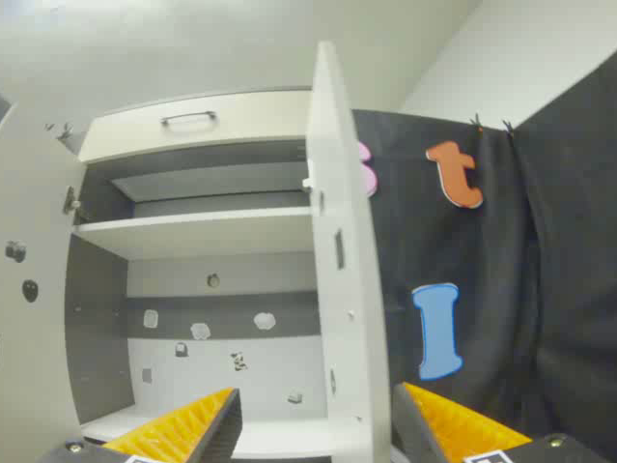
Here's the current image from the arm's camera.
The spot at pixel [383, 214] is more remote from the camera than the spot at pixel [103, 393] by 42 cm.
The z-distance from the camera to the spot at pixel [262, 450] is 38 cm.
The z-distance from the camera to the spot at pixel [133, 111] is 61 cm.
